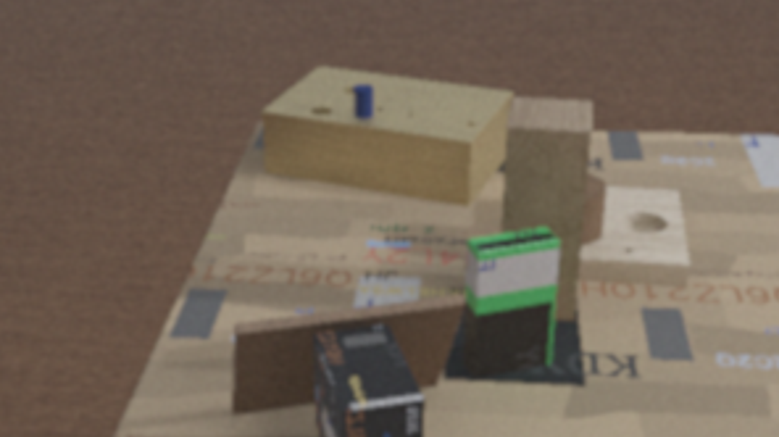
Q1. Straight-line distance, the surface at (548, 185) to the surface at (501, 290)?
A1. 3.3 inches.

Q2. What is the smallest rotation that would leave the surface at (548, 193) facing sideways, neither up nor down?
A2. 0°.

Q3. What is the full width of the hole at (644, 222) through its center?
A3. 1.3 inches.

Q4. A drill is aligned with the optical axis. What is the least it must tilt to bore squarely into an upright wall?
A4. 27°.

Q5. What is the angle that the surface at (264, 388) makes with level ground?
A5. 60°.

